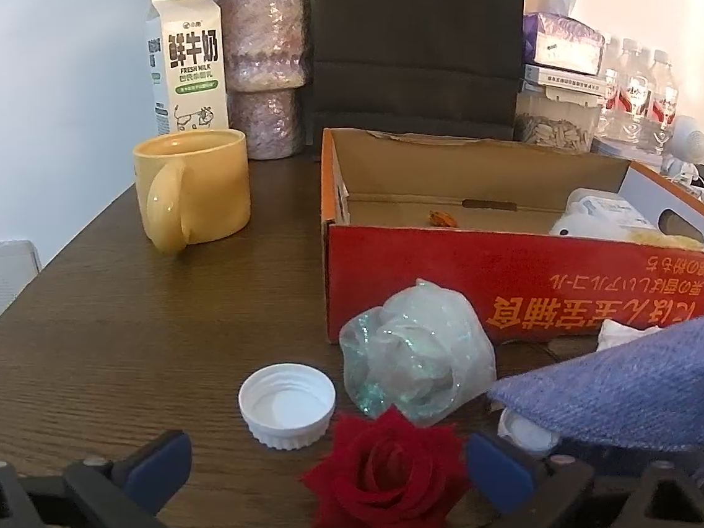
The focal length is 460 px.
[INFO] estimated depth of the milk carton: 44.3 cm
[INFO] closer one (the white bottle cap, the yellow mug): the white bottle cap
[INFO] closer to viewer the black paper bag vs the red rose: the red rose
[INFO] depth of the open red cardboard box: 22.5 cm
